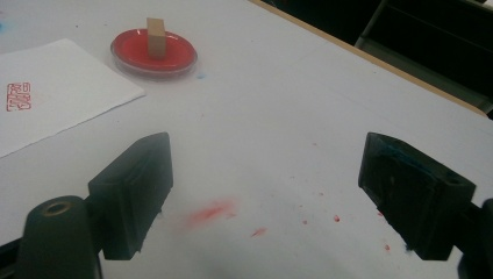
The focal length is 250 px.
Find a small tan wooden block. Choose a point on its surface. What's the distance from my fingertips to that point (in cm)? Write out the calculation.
Where the fingertips would meet: at (266, 154), depth ~ 11.2 cm
Small tan wooden block: at (156, 34), depth ~ 22.1 cm
Forward = object depth - fingertip depth = 22.1 - 11.2 = 10.9 cm
Right of the fingertips ~ -8.8 cm
Down from the fingertips ~ -9.9 cm
Total distance = sqrt(forward**2 + right**2 + down**2) = sqrt(10.9**2 + (-8.8)**2 + (-9.9)**2) = 17.2 cm
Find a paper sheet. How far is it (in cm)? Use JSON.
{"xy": [61, 88], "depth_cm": 19.7}
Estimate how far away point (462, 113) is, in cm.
35.9
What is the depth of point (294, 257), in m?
0.15
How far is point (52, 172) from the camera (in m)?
0.15
